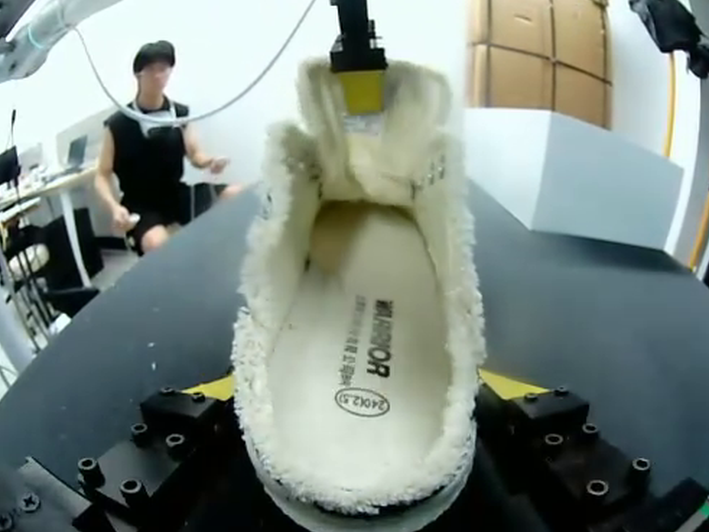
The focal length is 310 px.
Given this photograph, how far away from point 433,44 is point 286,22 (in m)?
0.73

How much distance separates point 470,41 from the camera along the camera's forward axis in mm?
1093

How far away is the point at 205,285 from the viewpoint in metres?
0.20

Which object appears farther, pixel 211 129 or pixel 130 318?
pixel 211 129

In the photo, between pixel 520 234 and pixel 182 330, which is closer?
pixel 182 330

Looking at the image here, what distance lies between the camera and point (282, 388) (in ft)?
0.29

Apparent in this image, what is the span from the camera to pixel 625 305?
174 mm

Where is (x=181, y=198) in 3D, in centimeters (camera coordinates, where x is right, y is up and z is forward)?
(-77.1, 29.7, 118.2)

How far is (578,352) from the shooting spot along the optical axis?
138 millimetres

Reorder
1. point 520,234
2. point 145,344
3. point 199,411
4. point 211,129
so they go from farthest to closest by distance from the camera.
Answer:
1. point 211,129
2. point 520,234
3. point 145,344
4. point 199,411

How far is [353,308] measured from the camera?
0.13 m

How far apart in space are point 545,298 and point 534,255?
0.08 metres

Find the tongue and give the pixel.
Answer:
[366, 159]

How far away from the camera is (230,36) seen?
3.874ft

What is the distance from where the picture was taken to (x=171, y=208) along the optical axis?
45.63 inches

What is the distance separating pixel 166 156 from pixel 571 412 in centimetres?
136.5

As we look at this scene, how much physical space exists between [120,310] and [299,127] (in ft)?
0.56

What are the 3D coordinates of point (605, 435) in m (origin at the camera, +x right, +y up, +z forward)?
(0.113, -0.077, 0.086)
